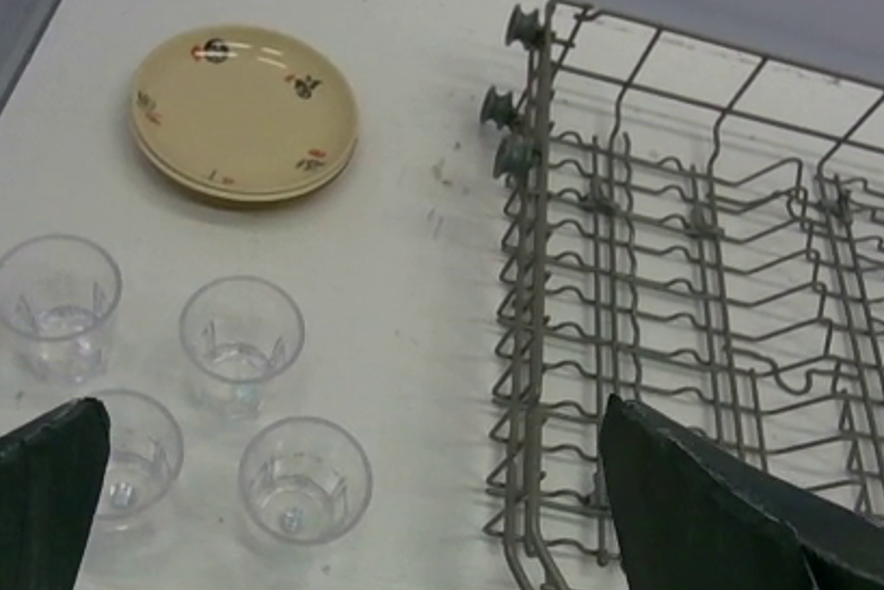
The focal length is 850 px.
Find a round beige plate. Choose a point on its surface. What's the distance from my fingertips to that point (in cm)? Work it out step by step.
Where the fingertips would meet: at (347, 453), depth ≈ 14.8 cm
Round beige plate: at (243, 113), depth ≈ 57.4 cm
Ahead = object depth - fingertip depth = 57.4 - 14.8 = 42.6 cm
Right of the fingertips ≈ -9.4 cm
Down from the fingertips ≈ -16.1 cm
Total distance = √(ahead² + right² + down²) = √(42.6² + (-9.4)² + (-16.1)²) = 46.5 cm
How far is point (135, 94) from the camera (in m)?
0.547
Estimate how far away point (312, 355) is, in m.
0.509
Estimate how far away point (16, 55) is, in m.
0.598
